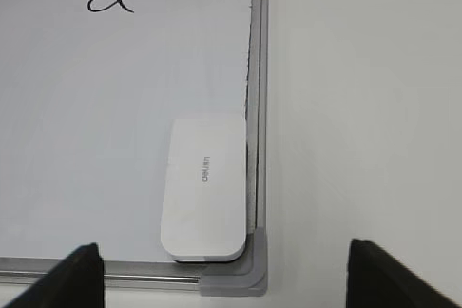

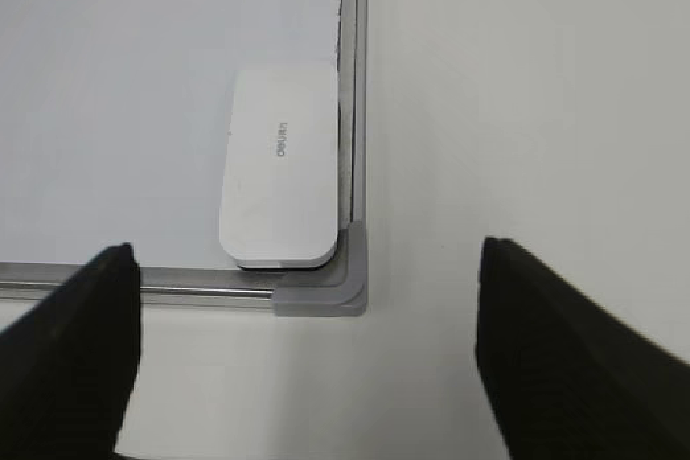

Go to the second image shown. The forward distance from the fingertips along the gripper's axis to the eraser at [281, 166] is 0.22 m.
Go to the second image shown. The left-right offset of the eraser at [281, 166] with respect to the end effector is 0.01 m left.
